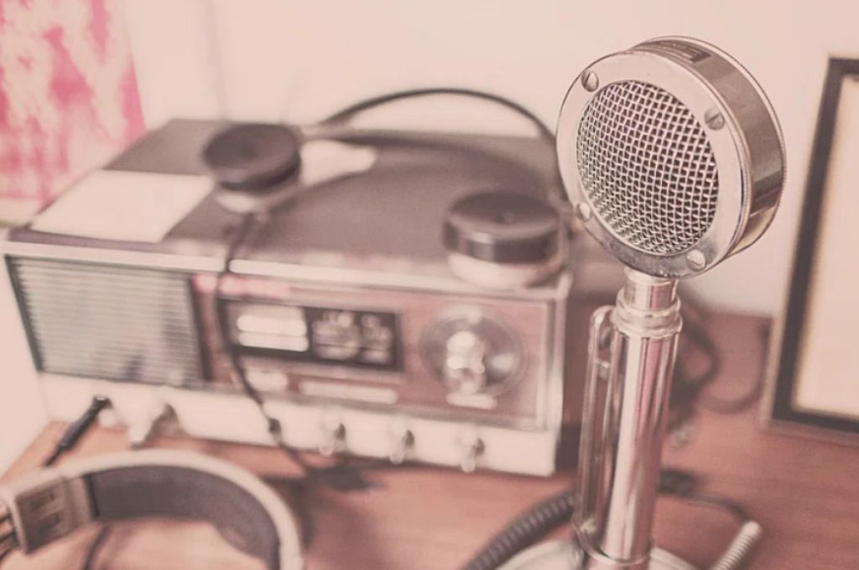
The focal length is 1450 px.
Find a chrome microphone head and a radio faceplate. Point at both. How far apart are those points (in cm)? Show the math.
Chrome microphone head: at (671, 156), depth ≈ 52.8 cm
Radio faceplate: at (397, 342), depth ≈ 71.3 cm
Offset in the image plane ≈ 12.8 cm
Depth offset = 71.3 - 52.8 = 18.5 cm
Straight-line distance = √(offset in the image plane² + depth offset²) = √(12.8² + 18.5²) = 22.5 cm
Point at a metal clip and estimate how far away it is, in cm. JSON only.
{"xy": [592, 406], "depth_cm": 62.4}
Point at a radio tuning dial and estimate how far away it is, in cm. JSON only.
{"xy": [472, 354], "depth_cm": 69.8}
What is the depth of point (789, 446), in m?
0.768
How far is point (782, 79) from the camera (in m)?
0.810
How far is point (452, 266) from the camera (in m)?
0.694
